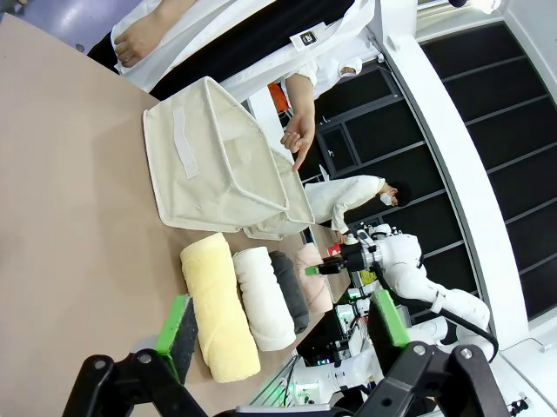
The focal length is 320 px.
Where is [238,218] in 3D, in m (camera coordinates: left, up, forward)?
(0.072, -0.010, 0.574)

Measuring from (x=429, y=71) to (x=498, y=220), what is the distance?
2455 mm

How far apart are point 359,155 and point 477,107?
2032 millimetres

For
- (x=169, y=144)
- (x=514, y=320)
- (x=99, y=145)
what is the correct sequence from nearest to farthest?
(x=99, y=145), (x=169, y=144), (x=514, y=320)

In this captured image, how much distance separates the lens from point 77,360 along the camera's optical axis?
0.794ft

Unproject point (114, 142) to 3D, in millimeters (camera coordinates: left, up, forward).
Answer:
(241, 104, 416)

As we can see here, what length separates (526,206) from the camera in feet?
11.351

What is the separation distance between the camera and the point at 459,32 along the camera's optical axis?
3.973 metres

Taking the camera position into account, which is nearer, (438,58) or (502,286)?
(502,286)

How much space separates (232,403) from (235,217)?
32.6 cm

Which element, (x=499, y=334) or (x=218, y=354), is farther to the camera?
(x=499, y=334)

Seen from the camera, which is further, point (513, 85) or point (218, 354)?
point (513, 85)

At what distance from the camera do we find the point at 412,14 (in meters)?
3.686

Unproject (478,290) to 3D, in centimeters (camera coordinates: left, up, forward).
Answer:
(-286.9, -110.7, 377.8)

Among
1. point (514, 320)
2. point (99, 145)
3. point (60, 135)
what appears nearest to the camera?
point (60, 135)

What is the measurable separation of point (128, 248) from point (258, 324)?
309 mm

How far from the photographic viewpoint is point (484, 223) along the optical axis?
3.700 meters

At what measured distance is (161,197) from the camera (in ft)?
1.552

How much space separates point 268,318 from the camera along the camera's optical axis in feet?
1.897

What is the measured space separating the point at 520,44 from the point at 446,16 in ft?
4.593

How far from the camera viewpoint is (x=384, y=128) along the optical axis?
4.543m

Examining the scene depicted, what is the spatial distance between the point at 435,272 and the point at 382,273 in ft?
12.761

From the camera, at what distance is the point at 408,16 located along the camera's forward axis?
3.719 metres
